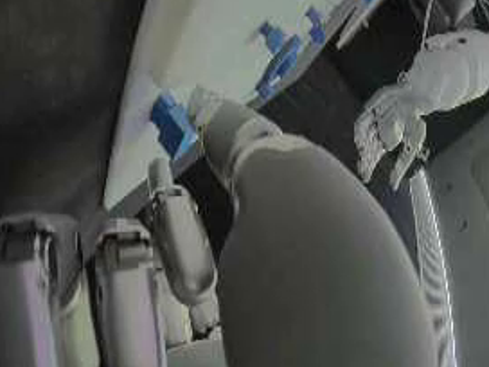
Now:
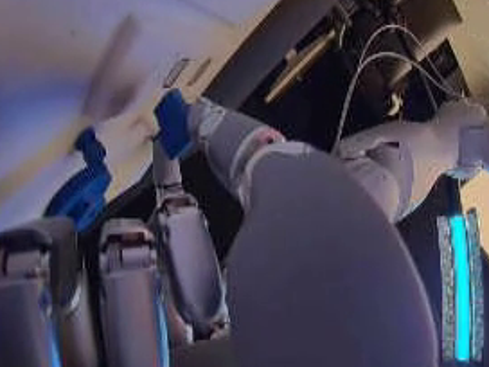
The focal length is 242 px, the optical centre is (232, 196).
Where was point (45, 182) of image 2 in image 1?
[289, 30]
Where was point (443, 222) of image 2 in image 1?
out of view
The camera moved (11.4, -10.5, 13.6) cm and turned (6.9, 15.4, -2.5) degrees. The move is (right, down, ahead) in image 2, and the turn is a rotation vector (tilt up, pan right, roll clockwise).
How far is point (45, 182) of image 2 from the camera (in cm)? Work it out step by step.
Match in image 1: (289, 30)
Lens distortion: too large to triangulate
Estimated depth ≈ 12.2 cm
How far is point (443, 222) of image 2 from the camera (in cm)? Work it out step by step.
Match in image 1: out of view, so can't triangulate
Estimated depth ≈ 54.5 cm
